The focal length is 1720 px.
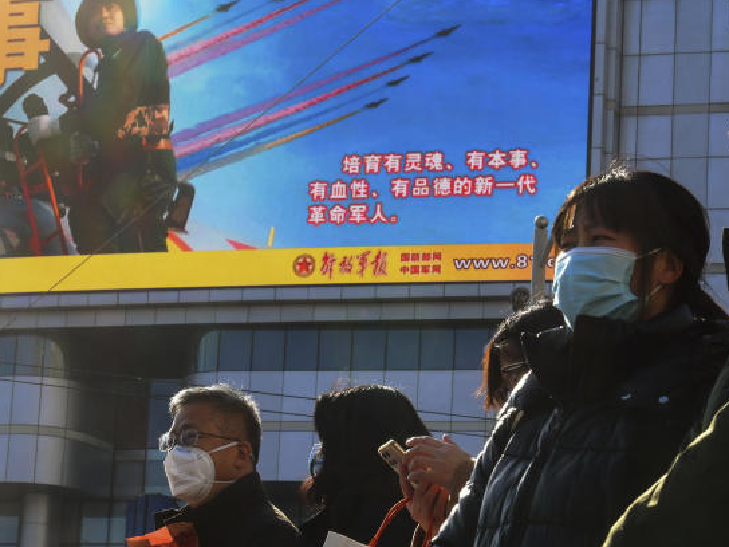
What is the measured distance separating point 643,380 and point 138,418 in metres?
27.6

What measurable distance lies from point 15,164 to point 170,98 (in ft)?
9.14

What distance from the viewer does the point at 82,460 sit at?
28.9 meters

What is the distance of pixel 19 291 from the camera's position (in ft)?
91.1

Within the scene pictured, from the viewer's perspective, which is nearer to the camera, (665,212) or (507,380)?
(665,212)

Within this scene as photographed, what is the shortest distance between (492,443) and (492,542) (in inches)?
13.2

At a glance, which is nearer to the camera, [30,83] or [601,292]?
[601,292]

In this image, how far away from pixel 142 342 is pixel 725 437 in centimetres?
2728

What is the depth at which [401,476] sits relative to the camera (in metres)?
4.00

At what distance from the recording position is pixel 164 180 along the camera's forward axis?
89.3ft

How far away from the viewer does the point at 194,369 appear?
2883cm

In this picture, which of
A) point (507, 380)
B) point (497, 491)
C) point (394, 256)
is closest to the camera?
point (497, 491)

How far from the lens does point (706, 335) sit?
2775mm

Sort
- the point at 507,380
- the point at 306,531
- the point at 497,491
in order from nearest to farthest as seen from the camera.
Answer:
the point at 497,491
the point at 507,380
the point at 306,531

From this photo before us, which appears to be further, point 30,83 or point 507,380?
point 30,83

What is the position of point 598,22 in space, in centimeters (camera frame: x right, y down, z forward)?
(352, -379, 2618)

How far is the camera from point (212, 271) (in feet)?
88.6

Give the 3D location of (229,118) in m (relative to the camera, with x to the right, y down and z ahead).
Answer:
(-2.12, -2.44, 27.10)

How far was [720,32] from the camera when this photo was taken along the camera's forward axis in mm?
26778

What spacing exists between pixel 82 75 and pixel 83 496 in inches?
286

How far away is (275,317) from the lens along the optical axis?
1069 inches

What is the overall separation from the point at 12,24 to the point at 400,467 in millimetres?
25419

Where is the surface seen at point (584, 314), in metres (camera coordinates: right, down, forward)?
(0.36, 0.07, 2.83)
